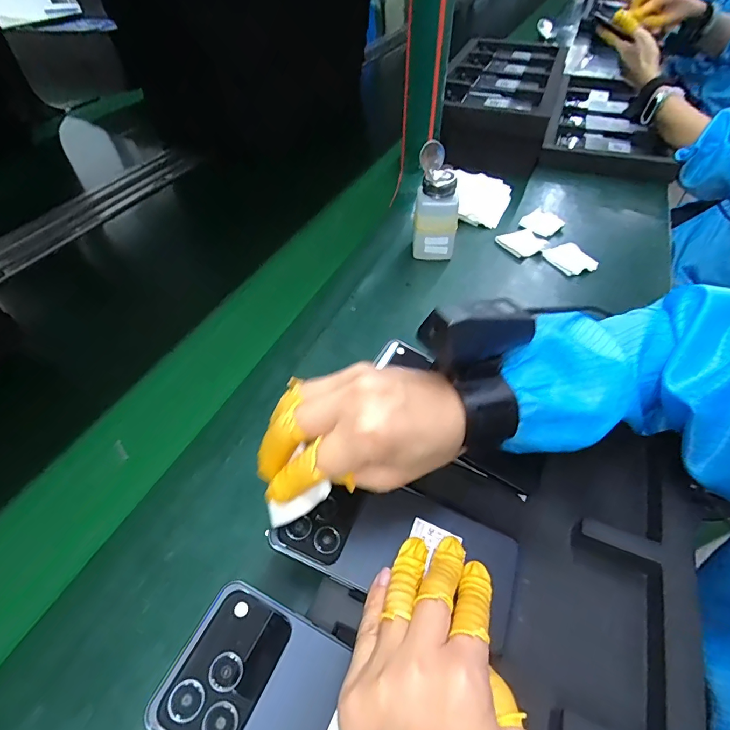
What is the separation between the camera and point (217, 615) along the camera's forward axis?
0.24 meters

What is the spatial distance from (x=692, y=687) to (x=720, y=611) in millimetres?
56

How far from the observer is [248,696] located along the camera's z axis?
0.22m

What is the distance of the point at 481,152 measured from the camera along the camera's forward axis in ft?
2.28

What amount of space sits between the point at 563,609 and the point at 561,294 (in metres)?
0.36

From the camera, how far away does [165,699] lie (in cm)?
21.7

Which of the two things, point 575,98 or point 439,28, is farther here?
point 575,98

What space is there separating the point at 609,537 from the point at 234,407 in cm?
32.0

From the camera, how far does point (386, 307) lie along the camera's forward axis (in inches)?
19.68

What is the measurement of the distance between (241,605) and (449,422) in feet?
0.53

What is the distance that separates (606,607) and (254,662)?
227mm

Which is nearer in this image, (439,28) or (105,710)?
(105,710)

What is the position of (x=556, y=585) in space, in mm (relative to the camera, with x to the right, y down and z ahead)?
(130, 151, 290)

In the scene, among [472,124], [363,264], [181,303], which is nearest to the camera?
[363,264]

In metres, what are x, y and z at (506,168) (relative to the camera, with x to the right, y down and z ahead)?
(0.230, -0.318, 0.689)

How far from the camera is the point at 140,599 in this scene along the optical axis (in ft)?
0.98

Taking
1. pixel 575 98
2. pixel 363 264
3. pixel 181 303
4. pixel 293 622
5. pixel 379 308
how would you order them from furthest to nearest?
pixel 181 303, pixel 575 98, pixel 363 264, pixel 379 308, pixel 293 622

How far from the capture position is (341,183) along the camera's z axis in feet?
3.42

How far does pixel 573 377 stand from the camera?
264 millimetres

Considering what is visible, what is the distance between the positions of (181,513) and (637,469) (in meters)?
0.36

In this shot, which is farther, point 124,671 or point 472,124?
point 472,124

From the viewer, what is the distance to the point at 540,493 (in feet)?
1.08

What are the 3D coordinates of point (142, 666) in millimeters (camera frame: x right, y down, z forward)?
(-141, 192, 270)
